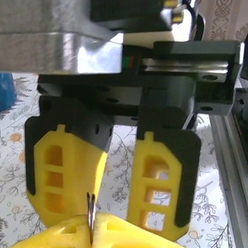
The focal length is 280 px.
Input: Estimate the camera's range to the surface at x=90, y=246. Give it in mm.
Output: 69
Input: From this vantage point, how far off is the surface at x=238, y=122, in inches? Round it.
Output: 17
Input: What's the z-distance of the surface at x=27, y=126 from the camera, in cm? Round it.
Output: 13
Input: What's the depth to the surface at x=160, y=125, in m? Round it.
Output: 0.12
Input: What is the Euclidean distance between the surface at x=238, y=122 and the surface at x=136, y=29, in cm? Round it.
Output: 39
